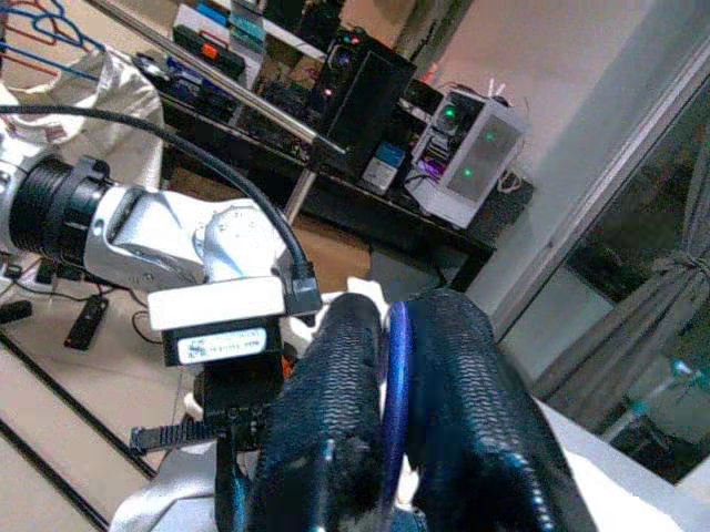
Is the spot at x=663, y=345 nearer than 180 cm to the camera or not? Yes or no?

yes

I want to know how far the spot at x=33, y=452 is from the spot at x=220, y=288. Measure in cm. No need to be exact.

approximately 106 cm

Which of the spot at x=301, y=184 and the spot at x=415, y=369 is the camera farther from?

the spot at x=301, y=184

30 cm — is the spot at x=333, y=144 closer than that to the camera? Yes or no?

no

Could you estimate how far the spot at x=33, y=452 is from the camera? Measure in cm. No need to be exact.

approximately 94 cm

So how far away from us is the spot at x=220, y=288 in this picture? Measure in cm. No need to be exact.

approximately 17 cm

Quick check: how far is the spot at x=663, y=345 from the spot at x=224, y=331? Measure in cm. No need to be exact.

approximately 142 cm

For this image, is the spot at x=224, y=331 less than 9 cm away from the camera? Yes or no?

no

